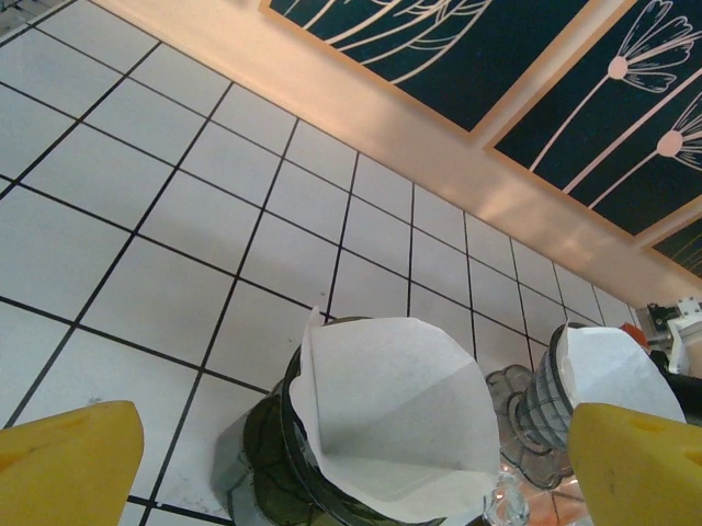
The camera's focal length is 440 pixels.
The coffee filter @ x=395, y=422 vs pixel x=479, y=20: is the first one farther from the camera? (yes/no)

No.

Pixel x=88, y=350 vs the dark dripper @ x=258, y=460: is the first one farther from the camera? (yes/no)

Yes.

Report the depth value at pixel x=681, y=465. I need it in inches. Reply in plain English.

From the viewpoint of this photo, pixel x=681, y=465 is 2.6in away.

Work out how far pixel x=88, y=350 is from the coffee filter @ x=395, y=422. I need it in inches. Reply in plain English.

Pixel x=88, y=350 and the coffee filter @ x=395, y=422 are 9.2in apart.

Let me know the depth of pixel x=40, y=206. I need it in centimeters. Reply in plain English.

Pixel x=40, y=206 lies at roughly 36.0cm from the camera.

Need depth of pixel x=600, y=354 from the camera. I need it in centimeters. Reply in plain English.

In this image, the depth of pixel x=600, y=354 is roughly 30.9cm.

